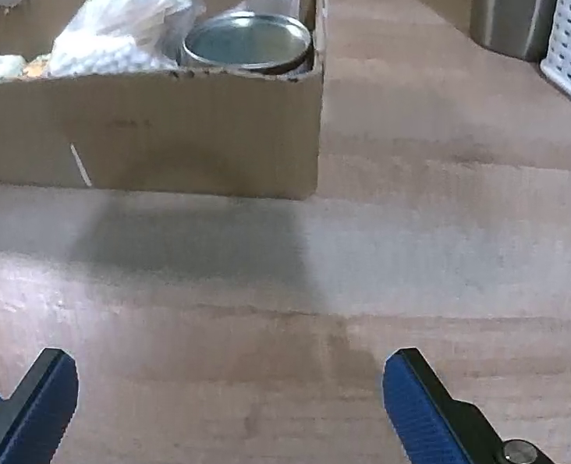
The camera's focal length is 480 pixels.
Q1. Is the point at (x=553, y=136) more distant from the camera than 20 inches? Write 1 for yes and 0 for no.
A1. 0

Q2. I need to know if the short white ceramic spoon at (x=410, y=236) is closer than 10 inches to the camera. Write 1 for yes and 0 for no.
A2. no short white ceramic spoon visible

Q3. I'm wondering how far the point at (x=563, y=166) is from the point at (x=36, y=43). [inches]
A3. 13.4

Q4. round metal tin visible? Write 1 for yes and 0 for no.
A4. 1

